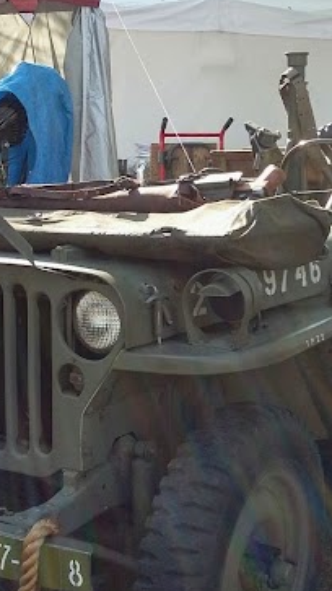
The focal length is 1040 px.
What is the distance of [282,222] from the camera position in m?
2.86

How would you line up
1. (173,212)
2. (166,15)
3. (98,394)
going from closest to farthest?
(98,394) → (173,212) → (166,15)

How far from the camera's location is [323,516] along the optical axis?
3348 millimetres

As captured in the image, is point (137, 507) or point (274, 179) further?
point (274, 179)

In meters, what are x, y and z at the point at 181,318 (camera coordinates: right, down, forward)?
(0.04, 0.06, 2.77)

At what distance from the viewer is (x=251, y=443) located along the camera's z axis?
2.88 meters

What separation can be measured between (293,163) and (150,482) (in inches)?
82.6

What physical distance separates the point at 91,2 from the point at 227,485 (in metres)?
5.23

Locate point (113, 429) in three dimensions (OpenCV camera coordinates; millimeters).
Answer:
(-139, 353, 2791)

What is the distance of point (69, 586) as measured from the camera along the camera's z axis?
8.18 ft

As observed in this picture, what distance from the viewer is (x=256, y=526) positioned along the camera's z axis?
118 inches

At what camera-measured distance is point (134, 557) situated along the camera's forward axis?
292 cm

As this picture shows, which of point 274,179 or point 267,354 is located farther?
point 274,179

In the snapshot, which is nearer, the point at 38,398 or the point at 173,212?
the point at 38,398

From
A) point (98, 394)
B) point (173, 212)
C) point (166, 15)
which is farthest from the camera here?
point (166, 15)

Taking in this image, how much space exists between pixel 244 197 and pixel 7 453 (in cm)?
124

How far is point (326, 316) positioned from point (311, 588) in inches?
33.3

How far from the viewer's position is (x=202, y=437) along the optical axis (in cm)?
285

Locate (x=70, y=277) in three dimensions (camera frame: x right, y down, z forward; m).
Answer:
(-0.24, -0.05, 2.64)

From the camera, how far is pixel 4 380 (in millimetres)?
2947

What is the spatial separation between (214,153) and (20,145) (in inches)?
48.0

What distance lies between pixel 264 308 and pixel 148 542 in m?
0.69

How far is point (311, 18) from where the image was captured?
11672mm
